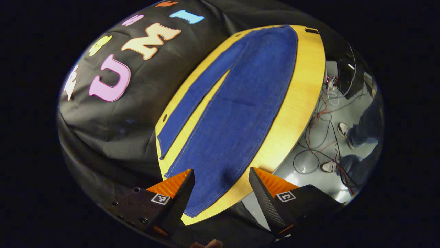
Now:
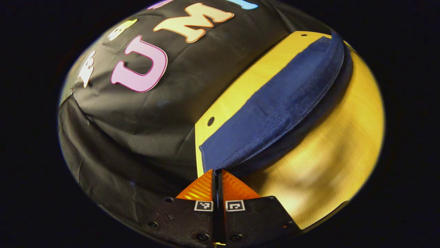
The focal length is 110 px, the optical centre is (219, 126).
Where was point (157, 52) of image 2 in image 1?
[123, 68]
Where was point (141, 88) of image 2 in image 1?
[111, 98]
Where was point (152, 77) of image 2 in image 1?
[119, 89]
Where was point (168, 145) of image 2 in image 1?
[136, 148]
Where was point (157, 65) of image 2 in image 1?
[123, 78]
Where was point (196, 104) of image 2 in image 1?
[153, 107]
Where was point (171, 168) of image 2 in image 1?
[143, 170]
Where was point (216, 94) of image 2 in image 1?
[167, 98]
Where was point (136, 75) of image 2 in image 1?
[107, 87]
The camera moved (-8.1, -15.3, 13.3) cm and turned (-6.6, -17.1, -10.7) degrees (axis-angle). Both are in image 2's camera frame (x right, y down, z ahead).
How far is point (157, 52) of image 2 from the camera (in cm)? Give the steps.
Match in image 1: (123, 68)
Lens distortion: too large to triangulate
Estimated depth ≈ 33.9 cm
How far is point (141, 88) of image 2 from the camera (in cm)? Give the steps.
Match in image 1: (111, 98)
Lens distortion: too large to triangulate
Estimated depth ≈ 44.2 cm
